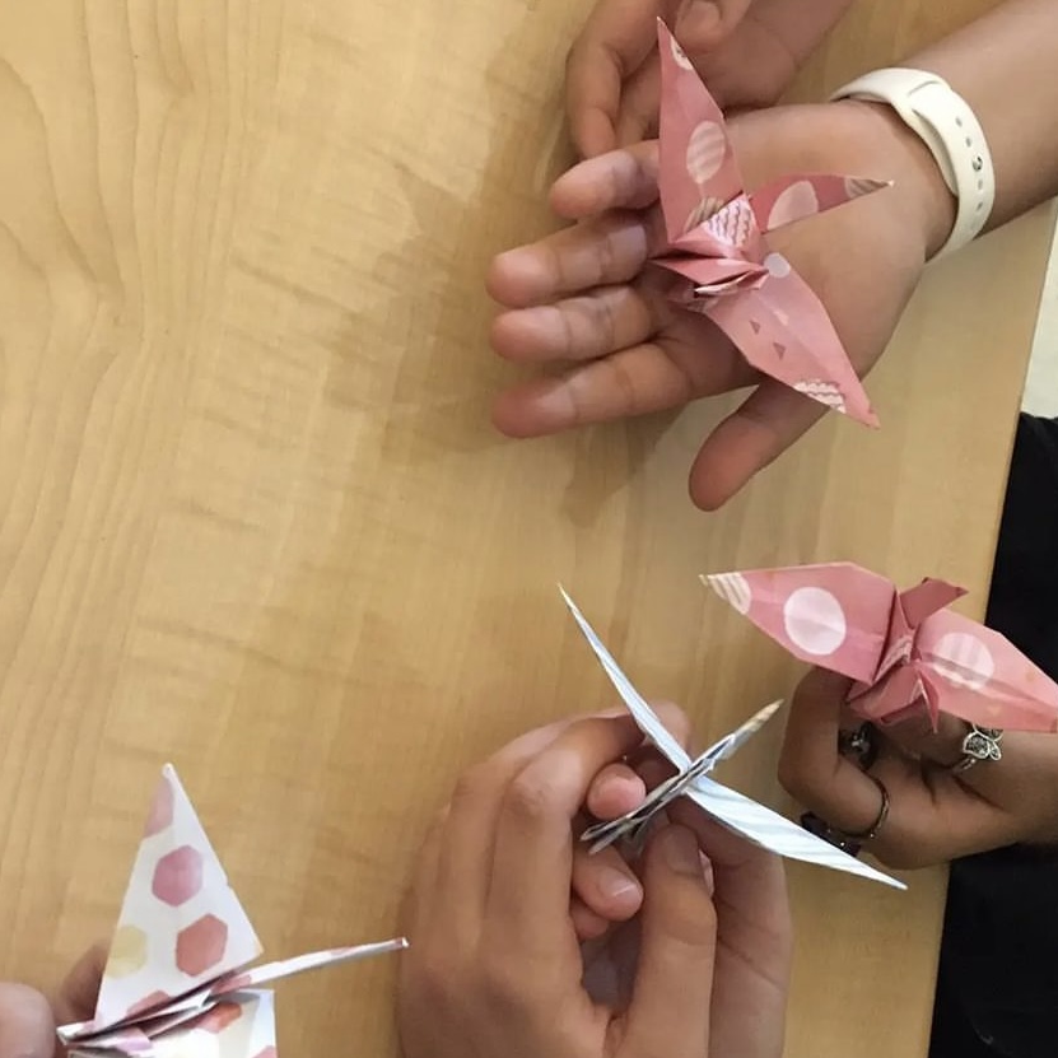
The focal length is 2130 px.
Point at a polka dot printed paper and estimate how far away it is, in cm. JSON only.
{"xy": [741, 246], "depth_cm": 62.0}
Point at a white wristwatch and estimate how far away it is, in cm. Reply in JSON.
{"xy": [940, 139], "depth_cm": 67.5}
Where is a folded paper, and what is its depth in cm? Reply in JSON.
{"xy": [195, 1017], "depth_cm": 51.6}
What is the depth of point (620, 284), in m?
0.64
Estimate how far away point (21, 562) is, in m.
0.57
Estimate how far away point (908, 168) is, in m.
0.67
